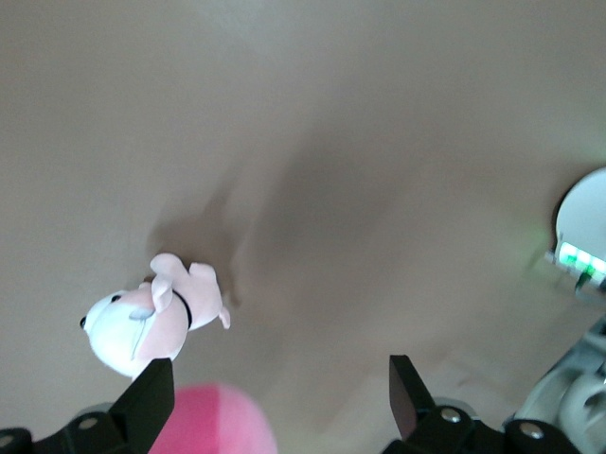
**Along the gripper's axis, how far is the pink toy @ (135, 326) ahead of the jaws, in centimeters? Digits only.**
22.9

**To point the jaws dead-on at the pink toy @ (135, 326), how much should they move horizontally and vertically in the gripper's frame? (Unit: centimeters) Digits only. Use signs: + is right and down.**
(-17.2, 7.5)

